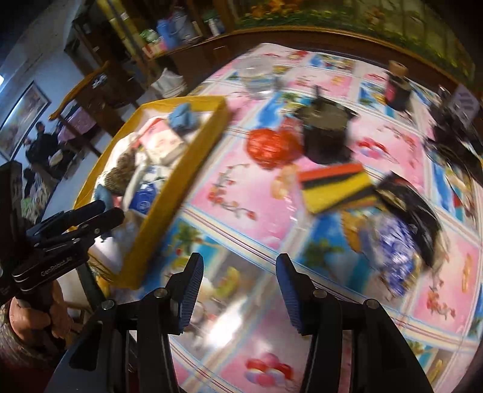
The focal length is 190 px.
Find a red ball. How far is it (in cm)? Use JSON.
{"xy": [269, 147], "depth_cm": 20.9}
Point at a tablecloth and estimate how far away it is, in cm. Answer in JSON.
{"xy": [241, 187], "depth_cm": 22.8}
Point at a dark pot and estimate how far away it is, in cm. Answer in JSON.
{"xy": [326, 135], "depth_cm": 16.9}
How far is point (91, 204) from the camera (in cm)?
18.3
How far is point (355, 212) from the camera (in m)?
0.174
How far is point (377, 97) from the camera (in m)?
0.239
